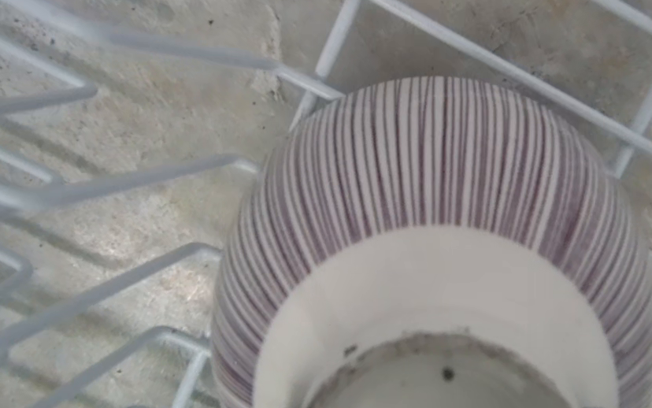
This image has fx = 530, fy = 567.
- Compute the norm of the vector from the striped bowl near <441, 175> to the spot at pixel <383, 250>.
- Approx. 0.7 inches
- I'm checking: the striped bowl near <441, 175> further than 9 inches from the camera?
- No
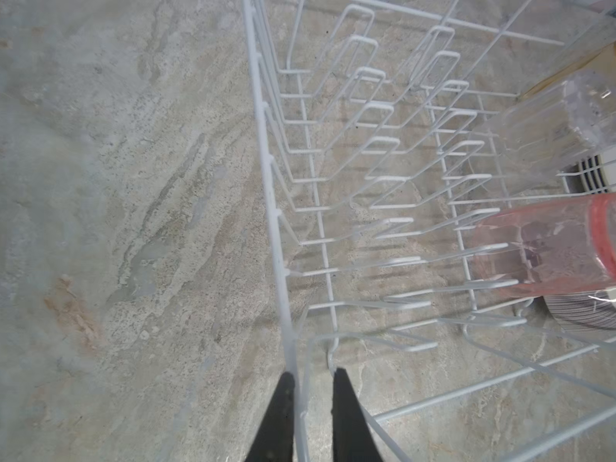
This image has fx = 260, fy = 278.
- Compute the norm of the vector from the spot at pixel <46, 273> to the pink tumbler near <569, 243>.
- Approx. 14.7 inches
- I'm checking: the spot at pixel <319, 146> further than 5 inches from the camera?
- Yes
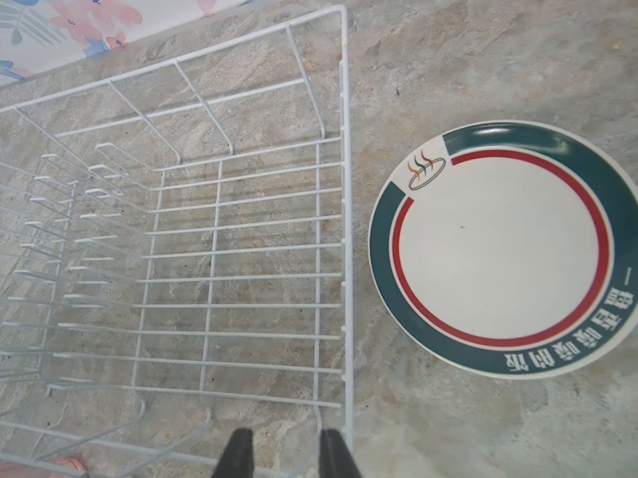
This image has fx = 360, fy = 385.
- Compute the norm of the vector from the spot at pixel <285, 155> to the spot at pixel <482, 397>.
- Approx. 11.0 inches
- I'm checking: the spot at pixel <348, 465> further than 5.7 inches from the camera?
- No
